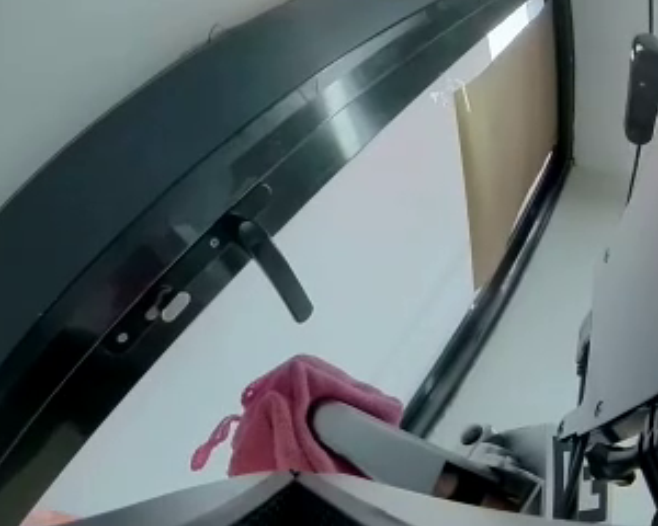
Looking at this photo, would you say point (400, 463) is nearer to the camera than point (312, 75)? True or false?

True.

How far is point (378, 18) from me, looking through this camera? Tell me briefly.

It's 31.2 centimetres away.

Point (336, 29) closer than 60 centimetres to the lens? True or false?

True.

